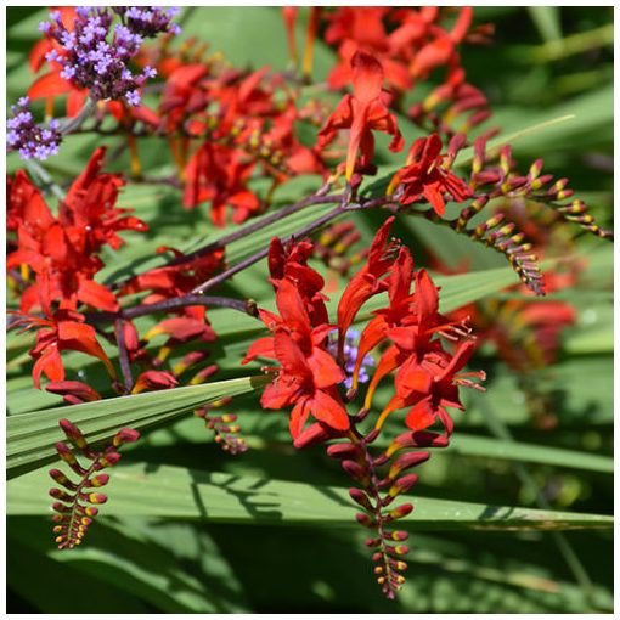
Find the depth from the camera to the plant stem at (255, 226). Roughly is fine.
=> About 0.57 meters.
